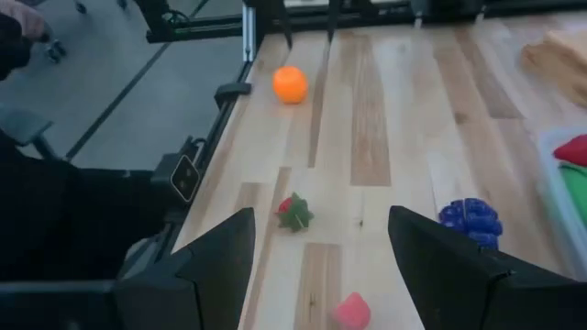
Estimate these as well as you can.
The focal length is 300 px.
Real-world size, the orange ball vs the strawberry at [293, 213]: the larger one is the orange ball.
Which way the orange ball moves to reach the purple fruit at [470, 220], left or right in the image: right.
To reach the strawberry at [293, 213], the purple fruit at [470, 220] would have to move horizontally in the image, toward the left.
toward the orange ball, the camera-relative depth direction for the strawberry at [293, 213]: farther
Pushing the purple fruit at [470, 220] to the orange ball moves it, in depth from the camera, farther
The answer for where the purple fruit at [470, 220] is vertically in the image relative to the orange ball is down.
